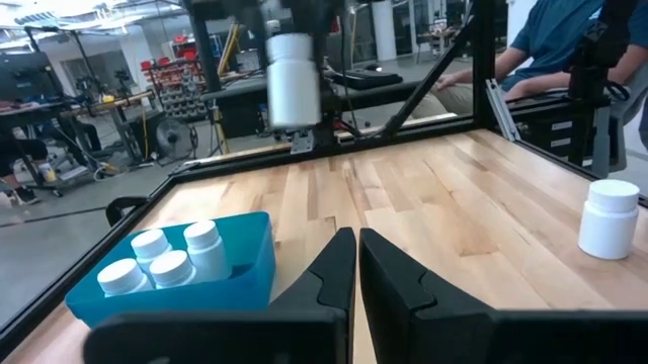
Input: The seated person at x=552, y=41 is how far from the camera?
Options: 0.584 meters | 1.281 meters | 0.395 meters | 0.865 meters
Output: 1.281 meters
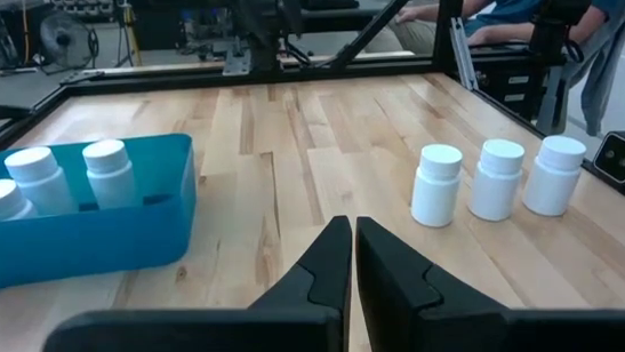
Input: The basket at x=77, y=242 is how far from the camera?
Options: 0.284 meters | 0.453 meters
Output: 0.284 meters
